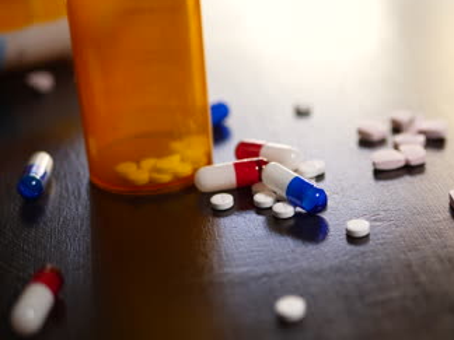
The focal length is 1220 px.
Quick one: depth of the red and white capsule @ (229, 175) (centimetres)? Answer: 31 centimetres
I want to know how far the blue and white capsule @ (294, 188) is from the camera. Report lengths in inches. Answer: 12 inches
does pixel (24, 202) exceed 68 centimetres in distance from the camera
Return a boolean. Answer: false
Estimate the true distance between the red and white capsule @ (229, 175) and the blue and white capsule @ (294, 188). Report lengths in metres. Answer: 0.02 metres
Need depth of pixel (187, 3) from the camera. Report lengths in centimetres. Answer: 30 centimetres
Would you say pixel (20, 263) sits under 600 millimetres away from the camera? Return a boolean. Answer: true
